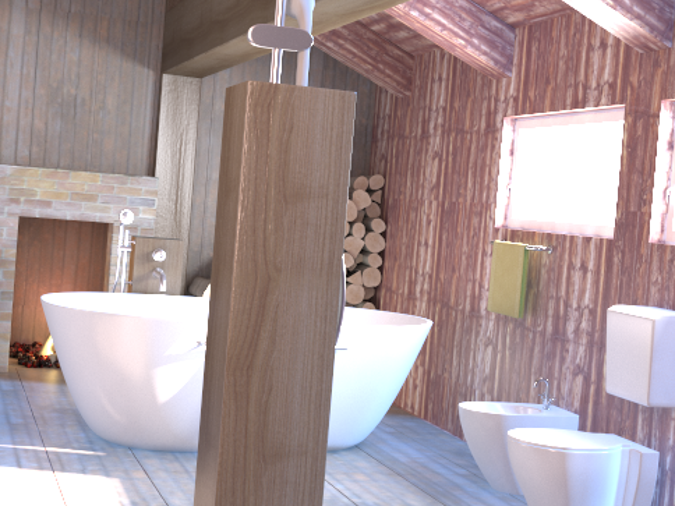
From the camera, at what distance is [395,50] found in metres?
7.87

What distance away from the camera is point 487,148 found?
21.9ft

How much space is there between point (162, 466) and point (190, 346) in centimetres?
54

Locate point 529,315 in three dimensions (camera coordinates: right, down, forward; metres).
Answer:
(0.94, 0.31, 6.06)

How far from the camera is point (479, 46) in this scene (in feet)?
21.0

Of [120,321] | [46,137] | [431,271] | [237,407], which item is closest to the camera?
[237,407]

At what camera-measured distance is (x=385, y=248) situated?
26.9 ft

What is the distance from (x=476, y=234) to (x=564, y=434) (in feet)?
6.86

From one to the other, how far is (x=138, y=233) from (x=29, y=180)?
0.76m

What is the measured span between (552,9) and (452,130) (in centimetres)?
141

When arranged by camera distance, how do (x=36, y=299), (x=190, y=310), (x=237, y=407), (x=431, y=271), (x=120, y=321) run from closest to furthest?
(x=237, y=407) < (x=120, y=321) < (x=190, y=310) < (x=431, y=271) < (x=36, y=299)

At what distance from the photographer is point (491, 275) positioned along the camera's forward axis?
6.29 m

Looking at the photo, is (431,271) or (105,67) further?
(105,67)

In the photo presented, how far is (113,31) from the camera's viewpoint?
26.4ft

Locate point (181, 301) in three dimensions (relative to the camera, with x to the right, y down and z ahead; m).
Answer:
(-0.84, 0.26, 6.69)

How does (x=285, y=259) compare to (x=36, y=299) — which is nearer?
(x=285, y=259)

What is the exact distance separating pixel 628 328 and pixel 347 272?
142 inches

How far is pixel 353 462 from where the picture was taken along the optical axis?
590cm

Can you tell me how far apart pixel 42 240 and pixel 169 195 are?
1.51 meters

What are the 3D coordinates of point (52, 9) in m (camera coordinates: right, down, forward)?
(-1.83, -1.57, 7.93)

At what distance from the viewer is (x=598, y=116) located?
5653 millimetres

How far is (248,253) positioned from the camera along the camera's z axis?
9.20ft

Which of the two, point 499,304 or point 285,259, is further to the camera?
point 499,304
